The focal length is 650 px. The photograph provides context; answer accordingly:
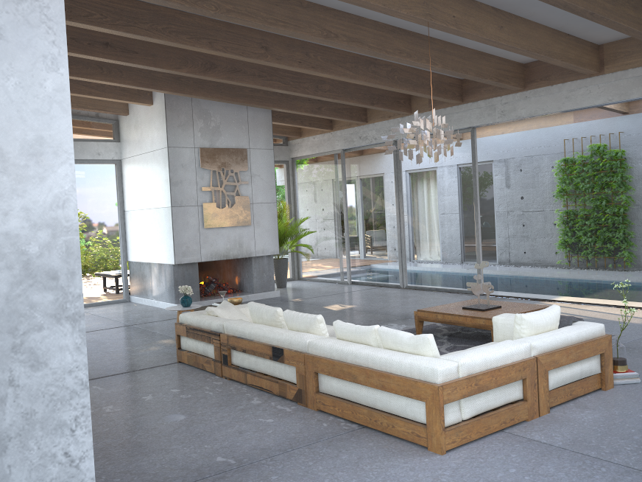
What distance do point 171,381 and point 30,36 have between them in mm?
4808

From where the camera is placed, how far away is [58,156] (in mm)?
1746

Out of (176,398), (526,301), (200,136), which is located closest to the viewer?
(176,398)

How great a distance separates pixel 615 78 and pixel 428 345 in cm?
594

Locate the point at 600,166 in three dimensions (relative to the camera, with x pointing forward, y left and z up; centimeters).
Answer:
(1302, -560, 148)

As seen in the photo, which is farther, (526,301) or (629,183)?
(629,183)

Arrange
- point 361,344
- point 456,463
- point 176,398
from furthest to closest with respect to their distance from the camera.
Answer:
point 176,398 > point 361,344 > point 456,463

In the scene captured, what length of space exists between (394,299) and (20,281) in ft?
30.4

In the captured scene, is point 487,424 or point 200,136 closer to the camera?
point 487,424

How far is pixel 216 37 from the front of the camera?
782 cm

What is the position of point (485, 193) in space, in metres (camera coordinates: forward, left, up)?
(15.68, -3.97, 1.15)

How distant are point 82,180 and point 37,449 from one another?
10.9 metres

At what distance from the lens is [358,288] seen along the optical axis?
12.5 meters

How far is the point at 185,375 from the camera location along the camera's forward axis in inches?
248

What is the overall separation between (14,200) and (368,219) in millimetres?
11259

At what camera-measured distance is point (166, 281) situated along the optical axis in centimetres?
1107

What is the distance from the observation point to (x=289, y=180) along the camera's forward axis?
47.8 ft

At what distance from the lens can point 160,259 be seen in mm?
11121

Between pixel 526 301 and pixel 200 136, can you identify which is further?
pixel 200 136

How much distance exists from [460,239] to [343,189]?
10.2ft

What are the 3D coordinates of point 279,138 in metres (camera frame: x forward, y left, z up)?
(14.42, 0.92, 2.27)

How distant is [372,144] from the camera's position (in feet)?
40.9

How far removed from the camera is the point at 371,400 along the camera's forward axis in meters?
4.45
